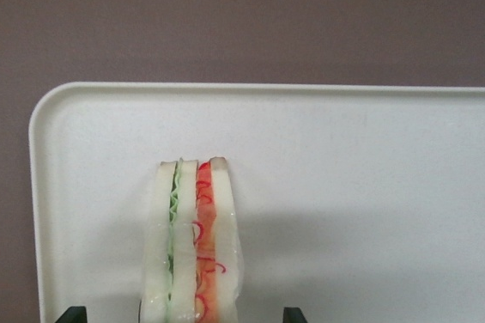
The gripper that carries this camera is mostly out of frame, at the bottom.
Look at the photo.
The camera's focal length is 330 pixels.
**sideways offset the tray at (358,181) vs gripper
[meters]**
Something like 0.121 metres right.

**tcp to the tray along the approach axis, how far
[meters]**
Something like 0.092 metres.

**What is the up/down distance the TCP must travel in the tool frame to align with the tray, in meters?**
I'd say 0.055 metres up.

